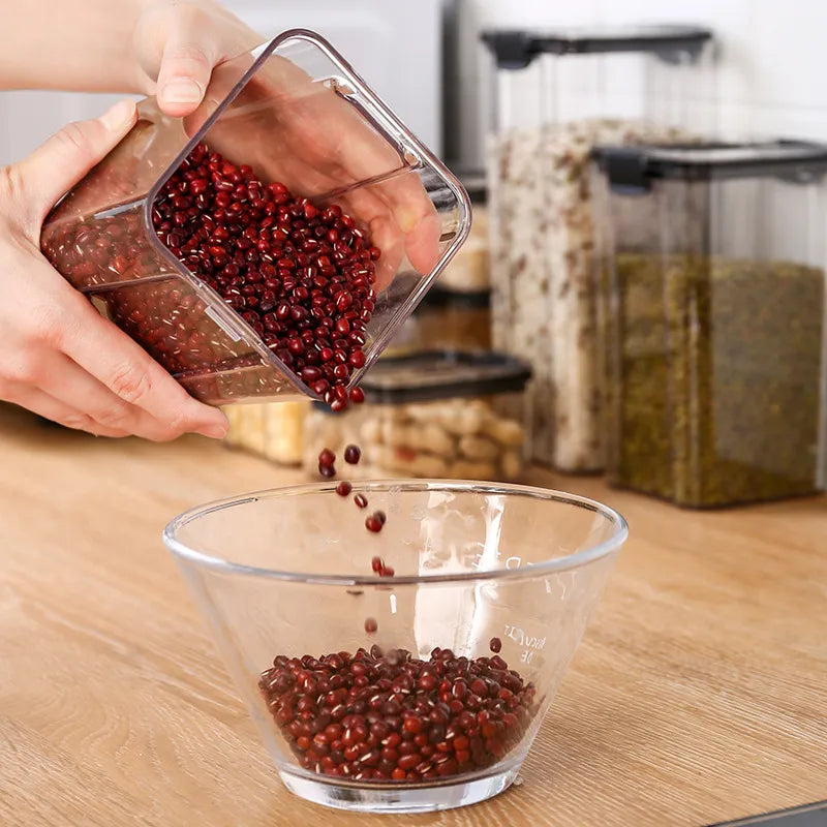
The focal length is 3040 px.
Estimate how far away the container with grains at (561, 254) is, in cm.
156.8
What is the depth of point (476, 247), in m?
1.65
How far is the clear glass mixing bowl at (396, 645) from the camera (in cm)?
106.7
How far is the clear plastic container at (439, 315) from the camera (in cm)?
168.1
